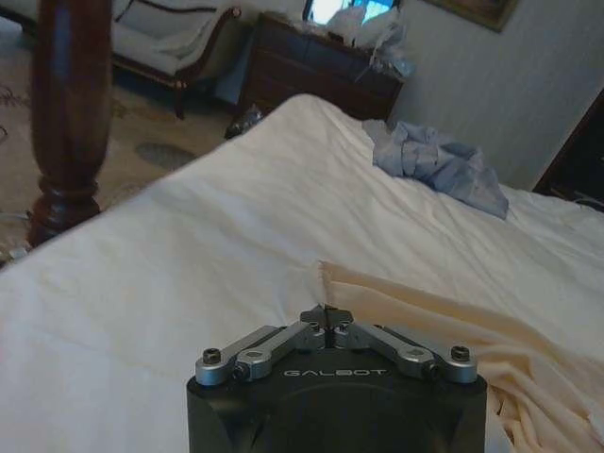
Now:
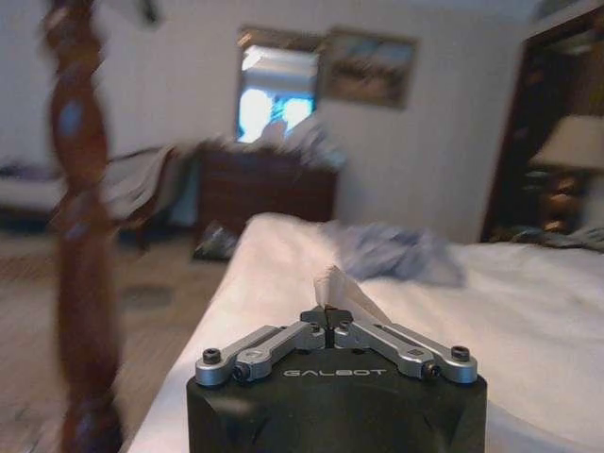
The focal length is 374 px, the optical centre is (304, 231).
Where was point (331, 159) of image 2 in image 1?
[401, 67]
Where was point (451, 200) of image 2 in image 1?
[513, 151]
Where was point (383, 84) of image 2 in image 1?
out of view
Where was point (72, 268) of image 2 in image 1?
[49, 17]
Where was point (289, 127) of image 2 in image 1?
[366, 18]
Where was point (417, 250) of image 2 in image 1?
[463, 164]
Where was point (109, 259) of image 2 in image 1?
[98, 22]
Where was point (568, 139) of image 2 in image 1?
out of view
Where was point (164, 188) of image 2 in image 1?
[214, 53]
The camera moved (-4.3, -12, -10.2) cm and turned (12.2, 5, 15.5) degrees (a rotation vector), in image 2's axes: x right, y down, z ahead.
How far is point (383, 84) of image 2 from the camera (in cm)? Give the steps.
Match in image 1: out of view, so can't triangulate
Depth by eye ≈ 341.9 cm
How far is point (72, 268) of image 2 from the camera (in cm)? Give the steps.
Match in image 1: (49, 17)
Lens distortion: small
Without the rotation = (49, 17) rotated by (-12.2, -5, -15.5) degrees = (-18, 178)
Shift in x = -18 - 72 = -90 px
Pixels from centre = -18 - 304 = -322 px
Depth = (focal length · move right - pixels from centre · move ahead) / shift = (374 · (-4.3) - (-322) · (-10.2)) / (-90) = (-1608.2 - 3284.4) / (-90) = -4892.6 / (-90) = 54.4 cm
